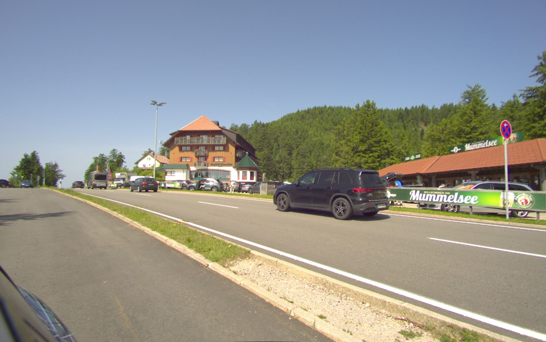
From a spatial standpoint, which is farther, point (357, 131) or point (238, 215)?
point (357, 131)

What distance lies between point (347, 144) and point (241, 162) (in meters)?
27.6

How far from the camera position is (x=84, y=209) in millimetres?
12662

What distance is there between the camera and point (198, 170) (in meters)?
76.2

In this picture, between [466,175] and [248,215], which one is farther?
[466,175]

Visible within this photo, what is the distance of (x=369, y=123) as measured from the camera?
63.1m

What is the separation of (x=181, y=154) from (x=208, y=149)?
7.72 metres

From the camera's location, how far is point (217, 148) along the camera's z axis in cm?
7655

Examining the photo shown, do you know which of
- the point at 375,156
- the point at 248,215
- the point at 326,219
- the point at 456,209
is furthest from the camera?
the point at 375,156

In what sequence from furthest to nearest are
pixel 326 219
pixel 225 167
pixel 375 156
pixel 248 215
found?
pixel 225 167 > pixel 375 156 > pixel 248 215 > pixel 326 219

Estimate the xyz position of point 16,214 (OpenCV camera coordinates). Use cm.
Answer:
(-960, 164, 1081)

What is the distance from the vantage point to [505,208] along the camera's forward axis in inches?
363

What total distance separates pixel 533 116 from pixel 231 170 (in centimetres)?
6319

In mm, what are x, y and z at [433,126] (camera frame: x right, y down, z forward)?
(37791, -9716, 65228)

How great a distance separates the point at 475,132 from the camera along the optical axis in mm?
59730

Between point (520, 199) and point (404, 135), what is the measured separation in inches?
3056

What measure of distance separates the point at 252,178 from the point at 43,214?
6337 cm

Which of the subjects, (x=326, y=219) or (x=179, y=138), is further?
(x=179, y=138)

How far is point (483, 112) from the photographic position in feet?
189

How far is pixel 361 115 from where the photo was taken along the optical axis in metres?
64.9

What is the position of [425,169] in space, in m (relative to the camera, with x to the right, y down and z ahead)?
(20.24, -0.03, 36.63)

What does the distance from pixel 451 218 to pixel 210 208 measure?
30.0 feet

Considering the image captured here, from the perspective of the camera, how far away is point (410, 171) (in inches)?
1584
